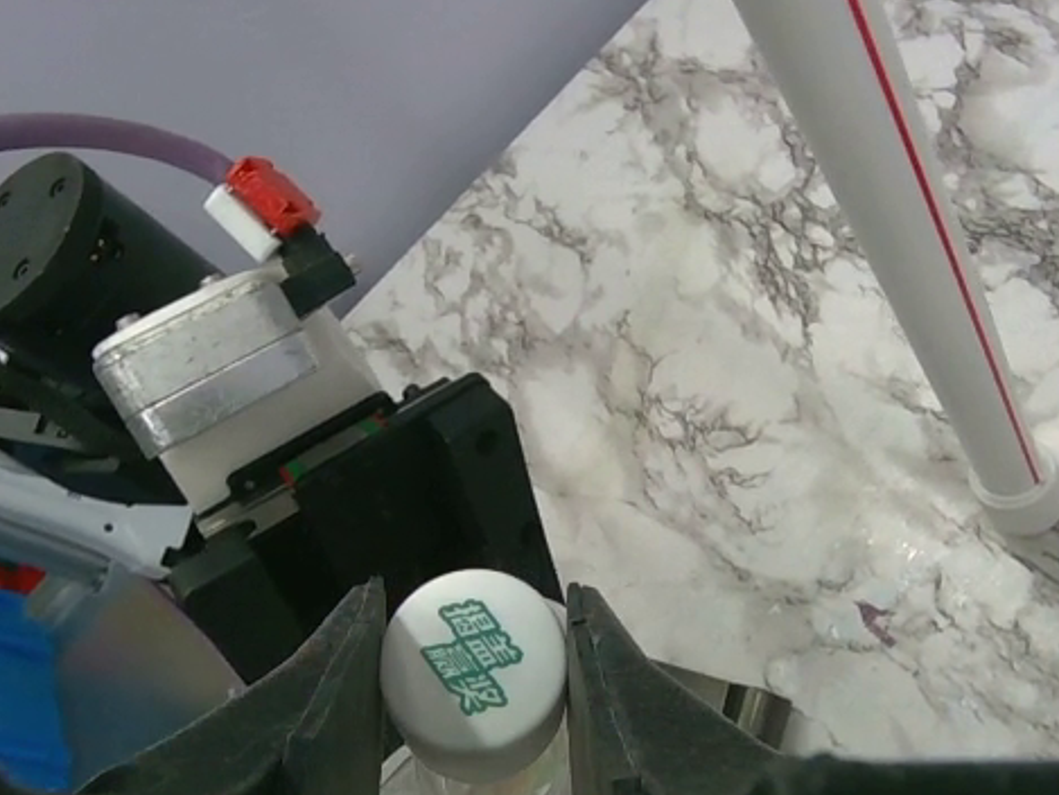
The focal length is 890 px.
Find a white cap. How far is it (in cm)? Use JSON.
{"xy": [473, 660], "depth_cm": 12.6}
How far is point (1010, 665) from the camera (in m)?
0.389
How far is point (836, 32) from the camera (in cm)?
17.4
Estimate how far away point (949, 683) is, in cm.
40.0
